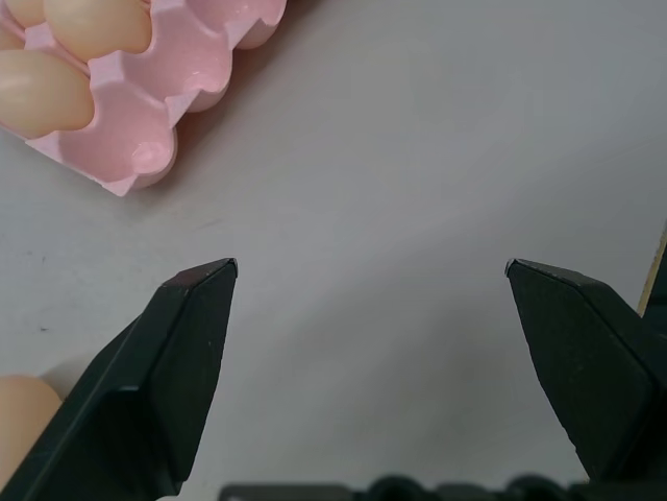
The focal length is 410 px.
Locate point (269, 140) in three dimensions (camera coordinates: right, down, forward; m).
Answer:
(-0.029, -0.052, 0.189)

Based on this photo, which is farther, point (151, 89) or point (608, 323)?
point (151, 89)

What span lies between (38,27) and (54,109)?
42 millimetres

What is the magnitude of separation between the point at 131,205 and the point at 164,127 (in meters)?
0.038

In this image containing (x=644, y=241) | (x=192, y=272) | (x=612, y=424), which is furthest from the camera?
(x=644, y=241)

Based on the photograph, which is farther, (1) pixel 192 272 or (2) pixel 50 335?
(2) pixel 50 335

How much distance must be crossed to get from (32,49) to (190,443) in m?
0.192

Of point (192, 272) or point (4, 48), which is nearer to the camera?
point (192, 272)

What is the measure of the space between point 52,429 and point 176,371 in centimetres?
1.7

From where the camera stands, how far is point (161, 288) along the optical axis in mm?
75

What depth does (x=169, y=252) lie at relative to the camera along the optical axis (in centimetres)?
17.4

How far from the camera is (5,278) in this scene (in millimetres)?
177

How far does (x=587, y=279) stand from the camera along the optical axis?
81 mm

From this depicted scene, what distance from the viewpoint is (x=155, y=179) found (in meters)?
0.175

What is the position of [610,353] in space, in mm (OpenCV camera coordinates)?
(45, 16, 66)

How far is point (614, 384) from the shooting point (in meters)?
0.065

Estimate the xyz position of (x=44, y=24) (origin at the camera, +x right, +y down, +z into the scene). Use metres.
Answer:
(-0.127, -0.100, 0.177)

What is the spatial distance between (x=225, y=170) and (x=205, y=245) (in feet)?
0.121

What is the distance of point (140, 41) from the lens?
181 mm

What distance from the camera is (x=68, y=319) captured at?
16.8 cm

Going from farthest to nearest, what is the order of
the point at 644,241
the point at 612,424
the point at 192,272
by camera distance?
1. the point at 644,241
2. the point at 192,272
3. the point at 612,424

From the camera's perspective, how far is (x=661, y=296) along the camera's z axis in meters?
0.151

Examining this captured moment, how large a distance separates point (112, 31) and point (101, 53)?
0.010 metres
